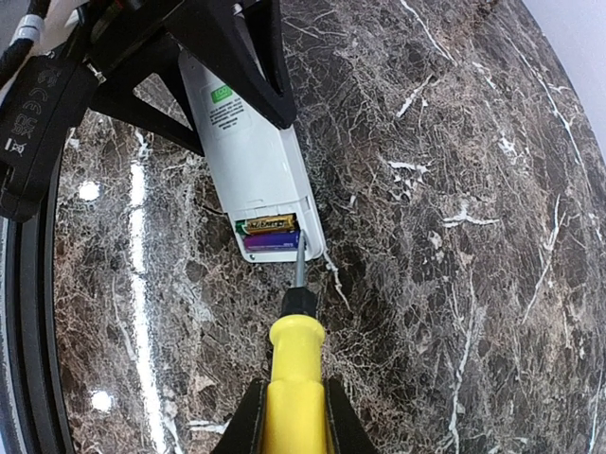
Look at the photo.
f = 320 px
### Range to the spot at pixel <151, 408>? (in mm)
206

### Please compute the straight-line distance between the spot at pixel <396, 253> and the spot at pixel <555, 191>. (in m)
0.24

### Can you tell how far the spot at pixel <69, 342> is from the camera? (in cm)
21

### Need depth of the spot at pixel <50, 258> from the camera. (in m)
0.22

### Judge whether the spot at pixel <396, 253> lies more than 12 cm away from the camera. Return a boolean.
True

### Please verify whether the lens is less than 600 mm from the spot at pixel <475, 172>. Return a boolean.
True

